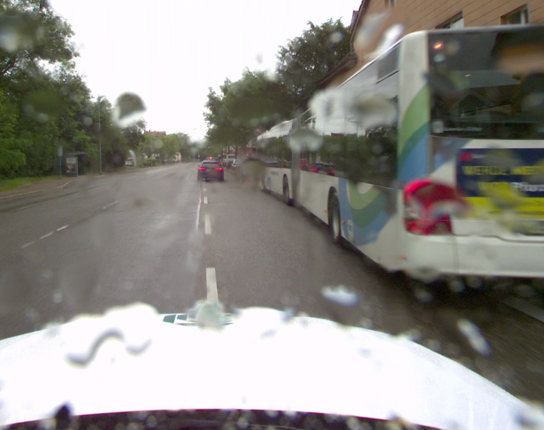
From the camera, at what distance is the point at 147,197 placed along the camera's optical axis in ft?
52.3

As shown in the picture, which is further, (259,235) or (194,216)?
(194,216)

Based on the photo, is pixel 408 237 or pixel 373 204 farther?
pixel 373 204

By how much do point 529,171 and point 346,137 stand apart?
2.77 metres

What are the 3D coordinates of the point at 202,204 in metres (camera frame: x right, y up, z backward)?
(-2.38, 0.34, -13.73)

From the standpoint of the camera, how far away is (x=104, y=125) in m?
55.4

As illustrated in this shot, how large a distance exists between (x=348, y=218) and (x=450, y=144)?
7.68 ft

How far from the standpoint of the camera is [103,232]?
794 centimetres

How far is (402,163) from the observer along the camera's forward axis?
171 inches

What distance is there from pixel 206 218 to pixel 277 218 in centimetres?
179

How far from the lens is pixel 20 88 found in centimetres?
3504

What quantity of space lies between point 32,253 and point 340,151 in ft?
17.3

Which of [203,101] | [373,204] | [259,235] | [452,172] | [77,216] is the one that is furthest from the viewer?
[203,101]

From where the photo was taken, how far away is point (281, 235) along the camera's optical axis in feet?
26.9

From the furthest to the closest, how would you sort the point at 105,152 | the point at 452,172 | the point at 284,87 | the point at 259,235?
the point at 105,152 > the point at 284,87 > the point at 259,235 > the point at 452,172

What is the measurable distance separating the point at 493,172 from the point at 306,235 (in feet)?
14.3

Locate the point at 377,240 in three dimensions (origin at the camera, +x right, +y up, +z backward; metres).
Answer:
(1.12, -0.26, -5.13)

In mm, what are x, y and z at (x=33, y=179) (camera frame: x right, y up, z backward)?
(-20389, 2792, -32455)

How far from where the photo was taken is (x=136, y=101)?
67283 millimetres

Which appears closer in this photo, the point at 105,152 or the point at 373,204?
the point at 373,204

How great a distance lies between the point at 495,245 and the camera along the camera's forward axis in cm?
437

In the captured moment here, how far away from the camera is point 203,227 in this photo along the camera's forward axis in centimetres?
887

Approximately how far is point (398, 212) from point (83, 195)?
16.0m
